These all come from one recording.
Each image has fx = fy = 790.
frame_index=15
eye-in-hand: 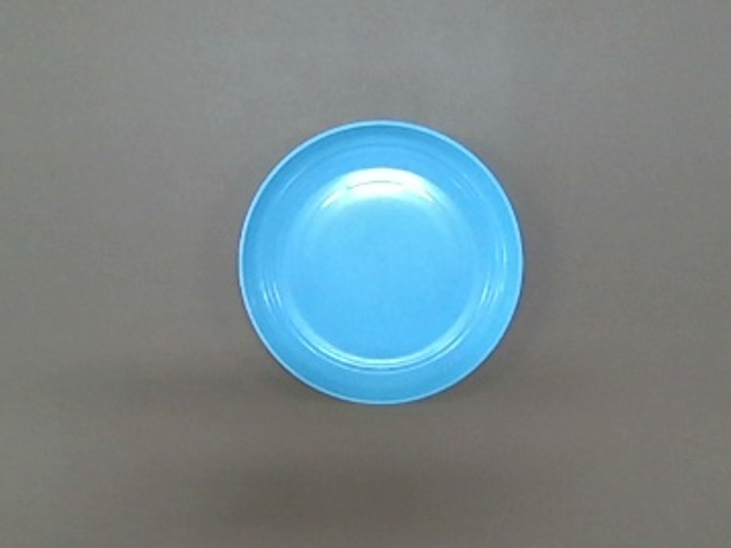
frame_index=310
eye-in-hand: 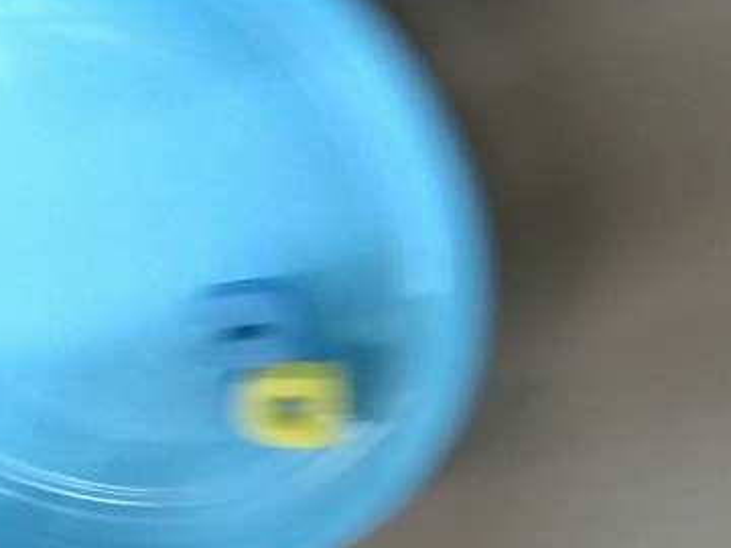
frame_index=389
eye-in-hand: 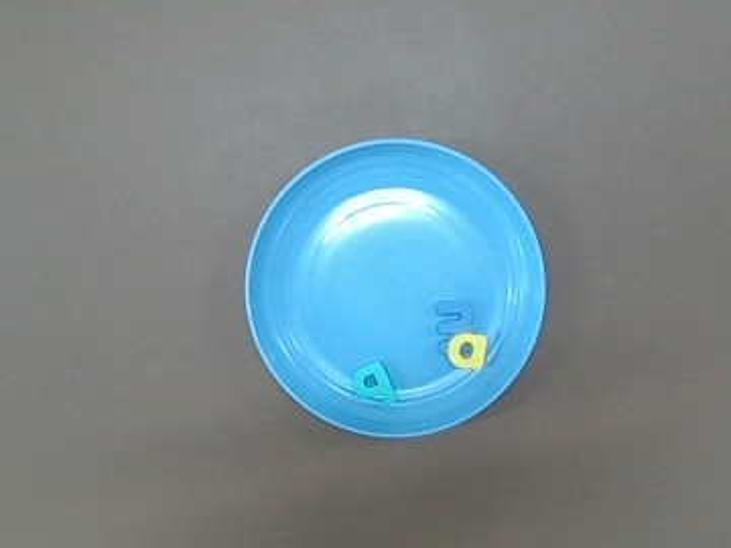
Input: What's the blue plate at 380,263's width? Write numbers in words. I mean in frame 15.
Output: Twenty centimetres.
